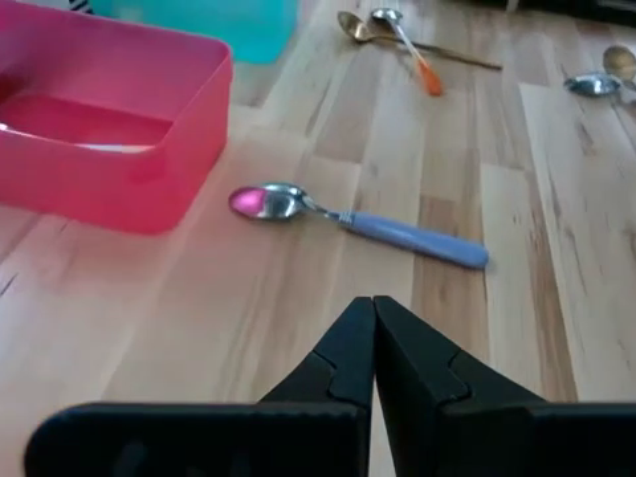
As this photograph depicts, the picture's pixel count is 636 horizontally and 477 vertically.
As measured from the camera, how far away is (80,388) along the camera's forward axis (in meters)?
0.196

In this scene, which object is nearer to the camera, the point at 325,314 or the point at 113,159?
the point at 113,159

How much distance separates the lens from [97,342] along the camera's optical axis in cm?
21.1

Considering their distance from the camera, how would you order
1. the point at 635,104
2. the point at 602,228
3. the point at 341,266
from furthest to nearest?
the point at 635,104, the point at 602,228, the point at 341,266

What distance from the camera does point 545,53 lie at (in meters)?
0.461

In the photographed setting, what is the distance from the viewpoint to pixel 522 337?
0.754ft

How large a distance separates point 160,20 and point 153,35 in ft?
0.417

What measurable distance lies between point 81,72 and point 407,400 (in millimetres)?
340

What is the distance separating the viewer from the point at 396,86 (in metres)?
0.391

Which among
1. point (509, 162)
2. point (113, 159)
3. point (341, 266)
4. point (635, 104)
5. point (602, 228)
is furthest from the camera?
point (635, 104)

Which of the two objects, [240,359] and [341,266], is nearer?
[240,359]

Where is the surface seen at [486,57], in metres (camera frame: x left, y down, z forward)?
(-0.177, -0.190, 0.443)

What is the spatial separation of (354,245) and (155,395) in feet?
0.443

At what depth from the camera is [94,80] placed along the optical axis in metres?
0.319

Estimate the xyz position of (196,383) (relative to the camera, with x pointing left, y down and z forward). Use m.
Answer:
(0.056, 0.068, 0.202)

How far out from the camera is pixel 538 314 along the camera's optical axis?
0.240m

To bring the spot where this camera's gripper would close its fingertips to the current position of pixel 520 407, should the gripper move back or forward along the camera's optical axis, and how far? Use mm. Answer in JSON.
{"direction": "back", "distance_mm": 69}

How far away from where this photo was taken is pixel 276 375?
20.7 centimetres

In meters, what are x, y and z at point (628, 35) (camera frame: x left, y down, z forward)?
(-0.387, -0.254, 0.515)

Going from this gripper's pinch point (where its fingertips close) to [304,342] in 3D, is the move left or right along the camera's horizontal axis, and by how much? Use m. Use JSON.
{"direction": "left", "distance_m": 0.022}

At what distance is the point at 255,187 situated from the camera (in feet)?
0.917

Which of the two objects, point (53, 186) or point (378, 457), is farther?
point (53, 186)

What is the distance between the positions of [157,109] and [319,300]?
197mm

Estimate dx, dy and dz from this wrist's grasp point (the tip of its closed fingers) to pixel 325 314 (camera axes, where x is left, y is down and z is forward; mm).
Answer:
(11, 21, 122)

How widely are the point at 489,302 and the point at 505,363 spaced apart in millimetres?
37

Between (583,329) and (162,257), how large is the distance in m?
0.243

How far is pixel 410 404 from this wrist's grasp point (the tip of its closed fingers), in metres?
0.038
